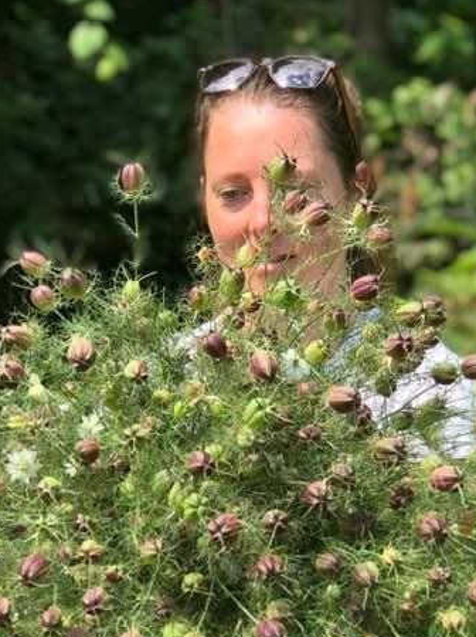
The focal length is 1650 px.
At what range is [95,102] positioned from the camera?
24.6ft

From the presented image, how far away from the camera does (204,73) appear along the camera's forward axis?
6.35 ft

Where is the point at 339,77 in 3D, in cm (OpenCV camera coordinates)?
(11, -27, 186)

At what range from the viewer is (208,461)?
140 cm

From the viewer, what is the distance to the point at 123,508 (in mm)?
1464

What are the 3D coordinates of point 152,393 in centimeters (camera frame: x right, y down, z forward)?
(-8, 7, 147)

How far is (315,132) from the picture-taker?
1.79 metres

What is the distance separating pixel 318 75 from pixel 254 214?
8.2 inches

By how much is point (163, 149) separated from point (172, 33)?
2.17ft

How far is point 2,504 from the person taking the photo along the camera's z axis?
59.1 inches

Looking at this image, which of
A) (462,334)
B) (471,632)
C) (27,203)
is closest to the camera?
(471,632)

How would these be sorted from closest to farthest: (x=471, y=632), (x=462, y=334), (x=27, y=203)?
(x=471, y=632) → (x=462, y=334) → (x=27, y=203)

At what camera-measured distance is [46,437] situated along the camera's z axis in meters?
1.49

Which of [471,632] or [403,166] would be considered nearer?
[471,632]

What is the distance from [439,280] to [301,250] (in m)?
4.86

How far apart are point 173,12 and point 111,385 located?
21.8 ft

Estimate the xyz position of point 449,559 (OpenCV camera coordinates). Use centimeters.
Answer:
(19, 21, 142)

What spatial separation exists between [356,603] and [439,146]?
222 inches

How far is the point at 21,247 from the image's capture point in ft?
22.9

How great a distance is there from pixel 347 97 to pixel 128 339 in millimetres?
490

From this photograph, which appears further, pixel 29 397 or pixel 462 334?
pixel 462 334

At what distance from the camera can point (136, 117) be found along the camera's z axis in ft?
24.5

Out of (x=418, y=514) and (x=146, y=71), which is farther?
(x=146, y=71)
